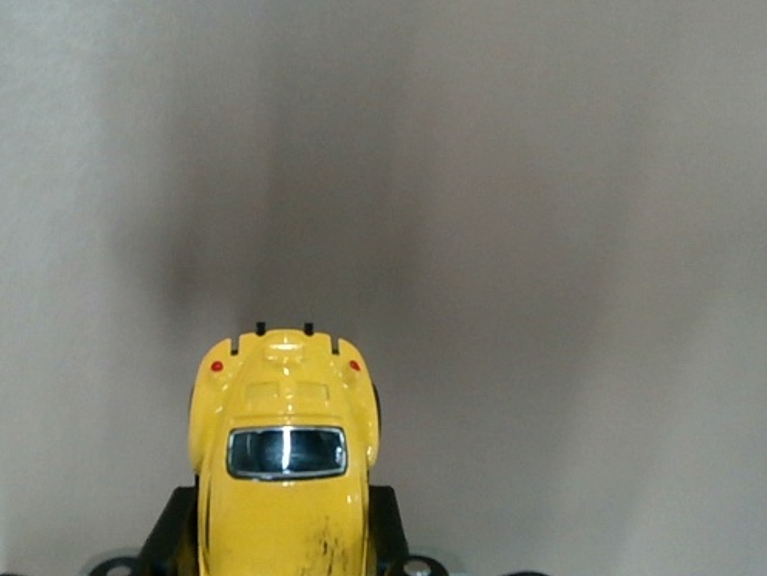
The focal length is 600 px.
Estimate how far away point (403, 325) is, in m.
0.273
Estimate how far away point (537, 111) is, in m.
0.259
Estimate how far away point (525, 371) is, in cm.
29.7
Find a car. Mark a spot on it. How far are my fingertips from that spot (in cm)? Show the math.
Where the fingertips would meet: at (282, 518), depth ≈ 16.4 cm
Car: at (284, 448), depth ≈ 12.8 cm
Ahead = object depth - fingertip depth = 12.8 - 16.4 = -3.6 cm
Right of the fingertips ≈ 0.3 cm
Down from the fingertips ≈ -2.9 cm
Straight-line distance = √(ahead² + right² + down²) = √((-3.6)² + 0.3² + (-2.9)²) = 4.6 cm
